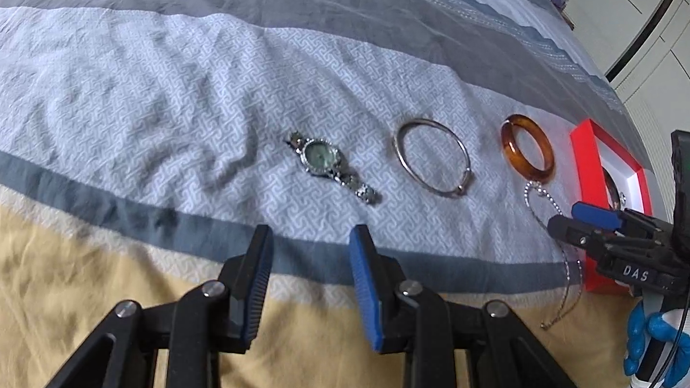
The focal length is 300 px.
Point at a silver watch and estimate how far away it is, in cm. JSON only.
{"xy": [334, 167], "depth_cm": 18.0}
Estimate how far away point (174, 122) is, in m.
0.17
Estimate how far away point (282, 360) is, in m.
0.12
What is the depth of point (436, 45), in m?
0.27
